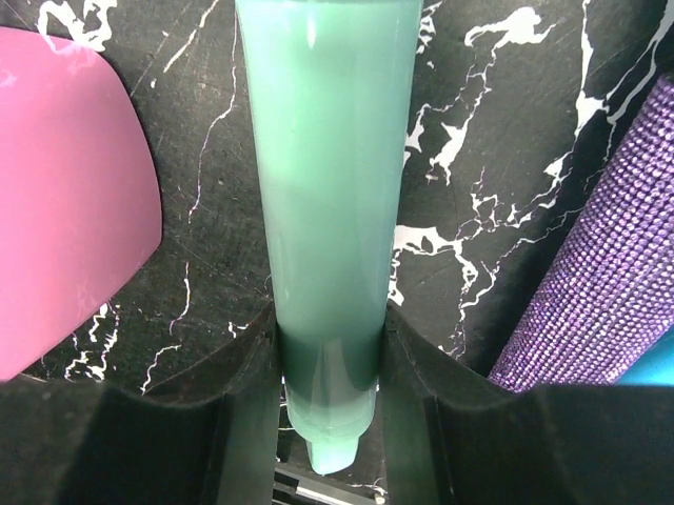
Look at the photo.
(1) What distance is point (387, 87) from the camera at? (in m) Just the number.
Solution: 0.075
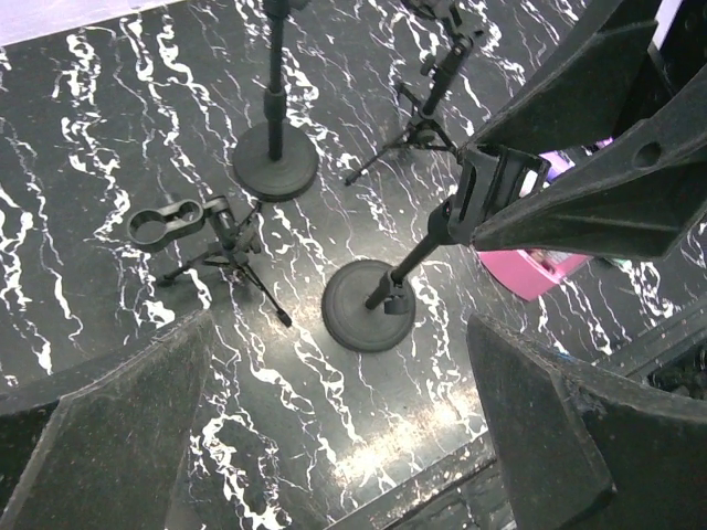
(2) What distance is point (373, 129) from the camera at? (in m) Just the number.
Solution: 0.600
